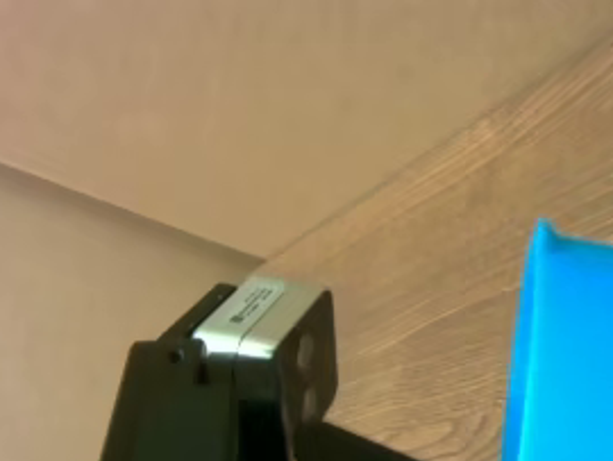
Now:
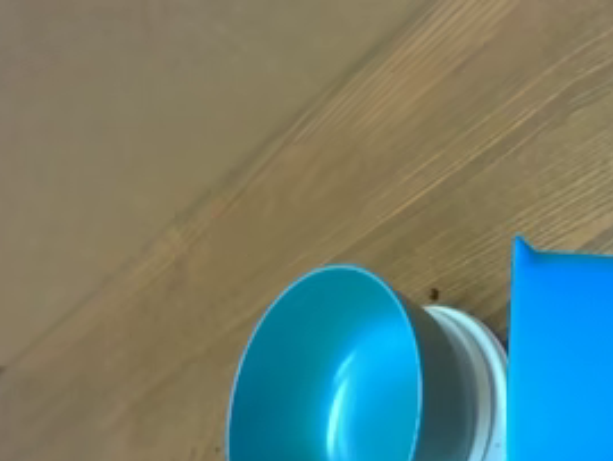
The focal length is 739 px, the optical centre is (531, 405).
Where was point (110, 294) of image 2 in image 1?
[393, 195]
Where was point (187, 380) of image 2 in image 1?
[485, 323]
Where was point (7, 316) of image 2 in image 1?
[278, 207]
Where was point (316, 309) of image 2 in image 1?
out of view
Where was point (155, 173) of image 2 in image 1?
[485, 46]
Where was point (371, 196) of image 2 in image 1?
out of view
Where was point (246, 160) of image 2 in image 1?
[606, 36]
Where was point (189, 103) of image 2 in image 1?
out of view
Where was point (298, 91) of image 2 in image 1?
out of view
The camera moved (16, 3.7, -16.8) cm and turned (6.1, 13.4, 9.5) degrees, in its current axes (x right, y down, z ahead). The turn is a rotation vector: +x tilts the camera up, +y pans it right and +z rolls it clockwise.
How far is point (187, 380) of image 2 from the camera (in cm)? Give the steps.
In image 1: (485, 323)
Lens distortion: small
Without the rotation = (485, 323) rotated by (-6.1, -13.4, -9.5) degrees = (300, 424)
Shift in x = 300 - 187 = 113 px
Pixels from centre = 300 - 531 = -231 px
Depth = (focal length · move right - pixels from centre · move ahead) / shift = (739 · 16 - (-231) · (-16.8)) / 113 = (11824 - 3880.8) / 113 = 7943.2 / 113 = 70.3 cm
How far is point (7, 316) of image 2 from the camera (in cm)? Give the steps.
In image 1: (278, 207)
Lens distortion: too large to triangulate
Depth ≈ 85.9 cm
